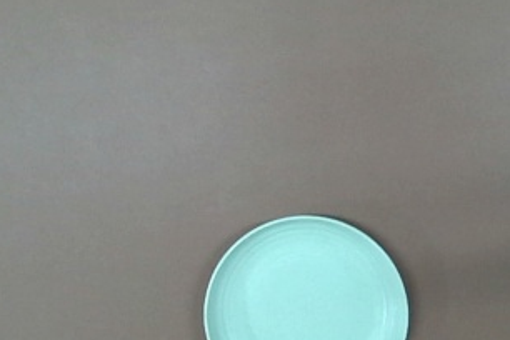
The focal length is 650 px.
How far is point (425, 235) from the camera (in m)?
0.648
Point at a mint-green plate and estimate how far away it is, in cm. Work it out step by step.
Location: (305, 309)
Endpoints: (205, 315), (407, 315)
Span in the image = 407 − 205 = 202 px
True span ≈ 19.9 cm
Depth = focal length × true span ÷ span in the image = 650 × 19.9 ÷ 202 = 64.0 cm
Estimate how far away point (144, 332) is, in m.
0.663
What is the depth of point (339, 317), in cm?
65.6
